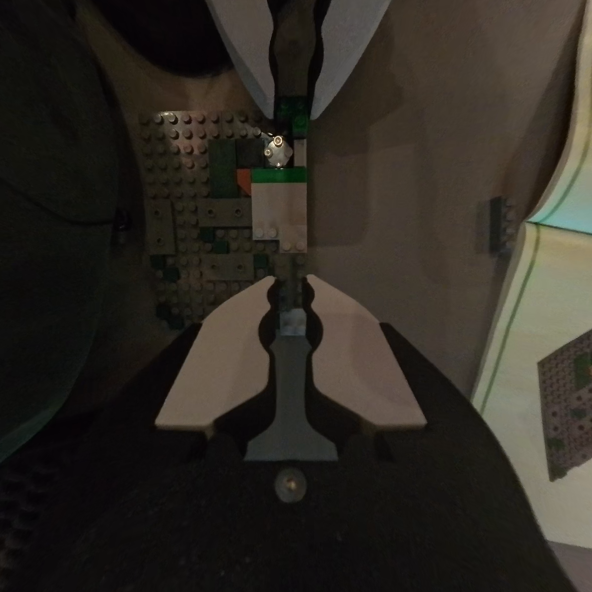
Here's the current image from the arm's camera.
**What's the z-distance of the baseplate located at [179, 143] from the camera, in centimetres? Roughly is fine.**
~16 centimetres

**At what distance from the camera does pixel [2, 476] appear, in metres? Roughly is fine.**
~0.17 metres

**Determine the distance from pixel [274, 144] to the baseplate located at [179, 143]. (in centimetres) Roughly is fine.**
~6 centimetres

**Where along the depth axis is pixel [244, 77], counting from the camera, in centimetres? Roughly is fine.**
~13 centimetres

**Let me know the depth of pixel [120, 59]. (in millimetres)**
~160 millimetres

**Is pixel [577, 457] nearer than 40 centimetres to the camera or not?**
yes

